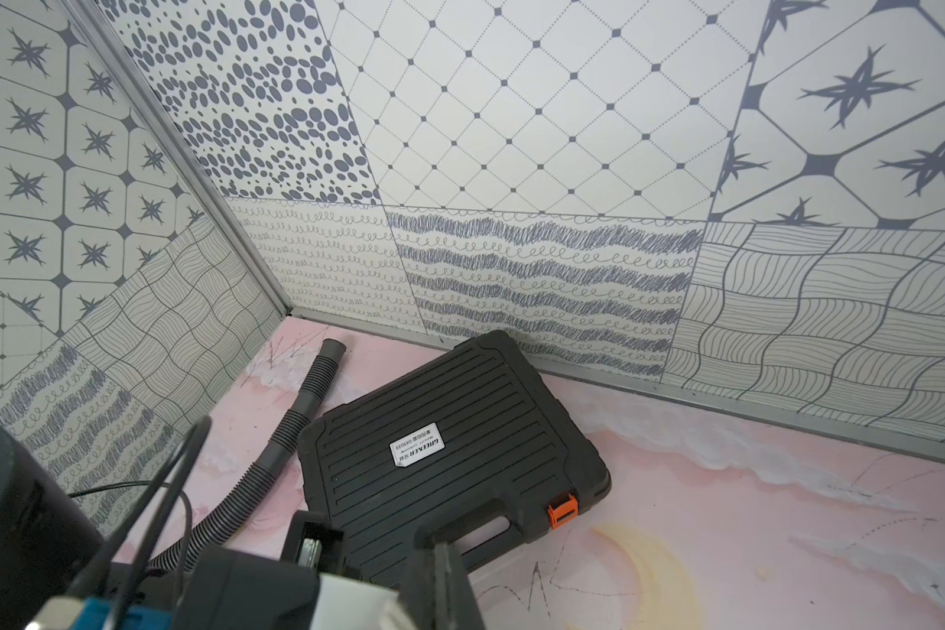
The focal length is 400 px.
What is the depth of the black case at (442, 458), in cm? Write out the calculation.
Real size ≈ 26.8 cm
Endpoints: (401, 377), (493, 558)
Apparent size = √((493 - 401)² + (558 - 377)²) = 203 px
Depth = focal length · real size / apparent size = 400 · 26.8 / 203 = 52.8 cm
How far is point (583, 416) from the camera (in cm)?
59.7
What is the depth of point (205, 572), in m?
0.085
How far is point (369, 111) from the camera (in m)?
0.494
